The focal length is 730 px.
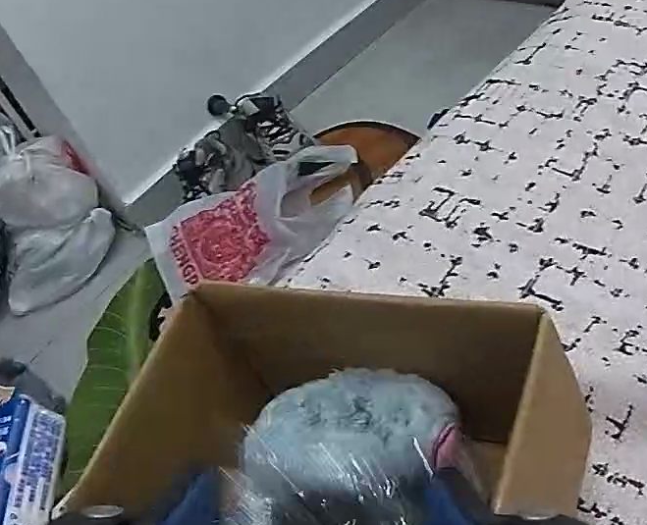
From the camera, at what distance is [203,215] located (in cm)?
119.3

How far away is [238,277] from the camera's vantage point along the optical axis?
111.7cm

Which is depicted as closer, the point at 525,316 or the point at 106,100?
the point at 525,316

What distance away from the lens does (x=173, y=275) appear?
116.1cm

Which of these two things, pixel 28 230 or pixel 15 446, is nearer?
pixel 15 446

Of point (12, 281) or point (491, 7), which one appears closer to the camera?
point (12, 281)

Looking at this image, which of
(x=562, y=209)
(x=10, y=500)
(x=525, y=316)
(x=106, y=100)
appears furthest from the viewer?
(x=106, y=100)

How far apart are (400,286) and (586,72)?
0.656 ft

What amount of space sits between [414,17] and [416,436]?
152.1cm

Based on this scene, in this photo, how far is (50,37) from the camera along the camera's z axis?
45.78 inches

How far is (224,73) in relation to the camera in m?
1.407

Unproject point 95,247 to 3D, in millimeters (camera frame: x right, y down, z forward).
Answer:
(-426, -31, 1331)

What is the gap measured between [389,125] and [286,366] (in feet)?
3.550

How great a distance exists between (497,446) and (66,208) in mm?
1153

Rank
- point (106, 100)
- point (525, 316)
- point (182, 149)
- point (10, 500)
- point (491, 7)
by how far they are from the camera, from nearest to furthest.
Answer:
point (10, 500), point (525, 316), point (106, 100), point (182, 149), point (491, 7)

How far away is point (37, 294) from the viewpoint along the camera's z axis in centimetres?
133.0

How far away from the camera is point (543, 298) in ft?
1.132

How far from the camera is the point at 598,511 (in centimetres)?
26.8

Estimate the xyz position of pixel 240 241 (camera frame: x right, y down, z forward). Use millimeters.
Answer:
(-129, -33, 1135)

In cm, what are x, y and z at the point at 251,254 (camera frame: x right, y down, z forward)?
(-11.0, -1.3, 112.4)

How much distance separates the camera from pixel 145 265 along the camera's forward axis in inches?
51.12

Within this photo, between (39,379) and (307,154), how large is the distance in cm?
60.7

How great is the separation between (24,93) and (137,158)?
257 millimetres
